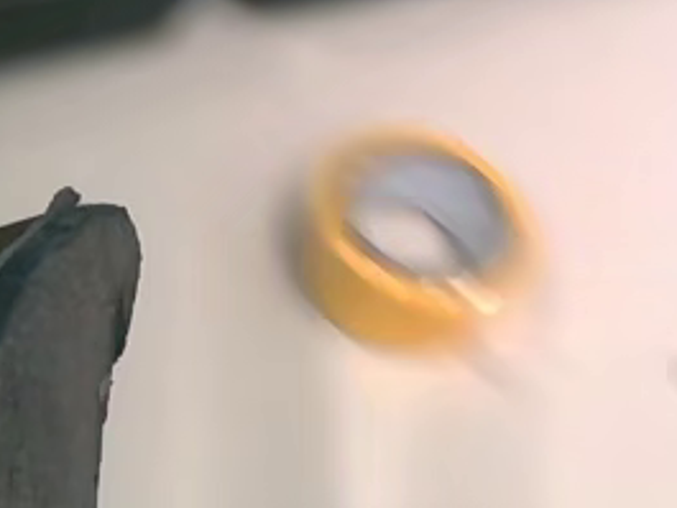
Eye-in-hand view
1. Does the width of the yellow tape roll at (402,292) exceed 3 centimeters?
Yes
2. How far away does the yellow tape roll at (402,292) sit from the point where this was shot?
7.8 inches
